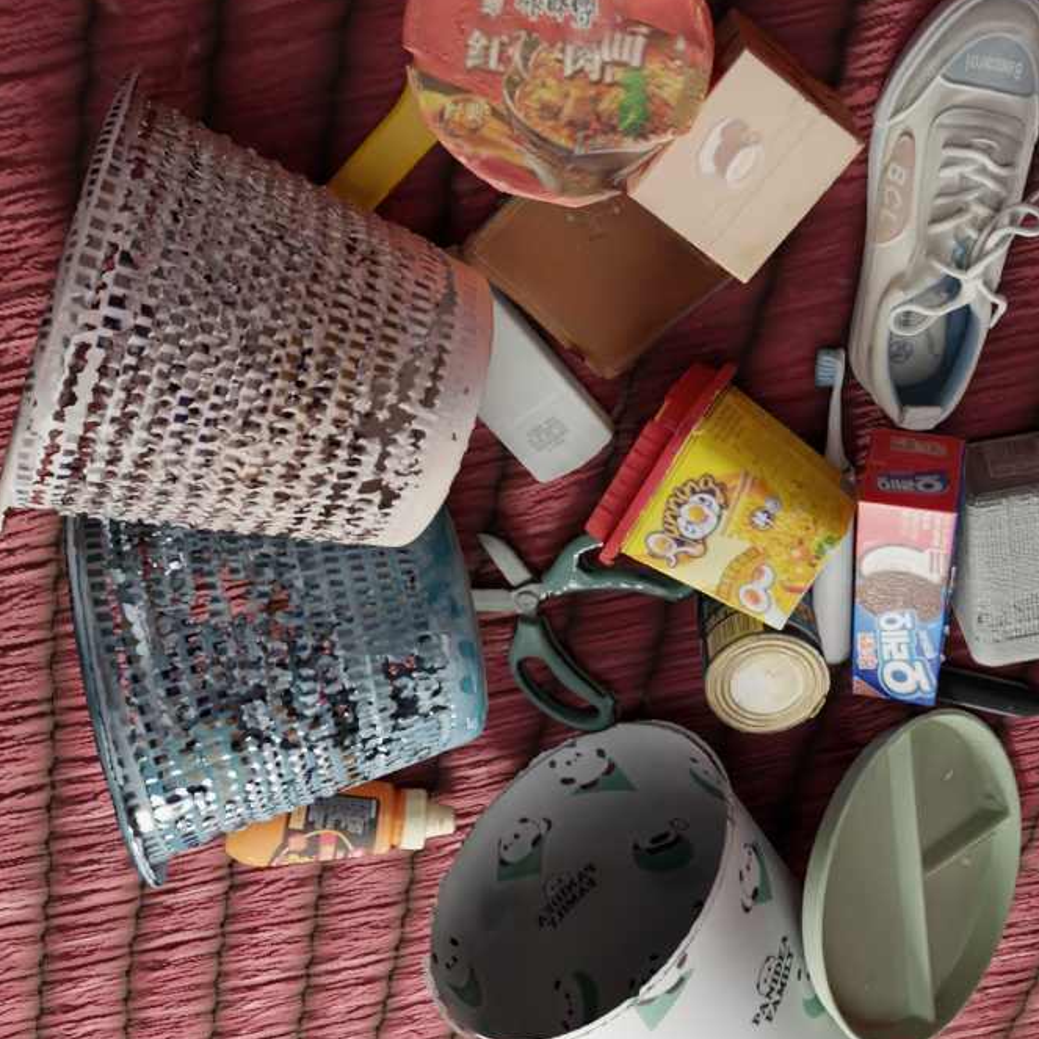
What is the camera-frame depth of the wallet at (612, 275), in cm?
79.4
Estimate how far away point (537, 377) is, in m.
0.818
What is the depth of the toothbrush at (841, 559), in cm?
89.3
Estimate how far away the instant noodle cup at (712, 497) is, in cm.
81.9
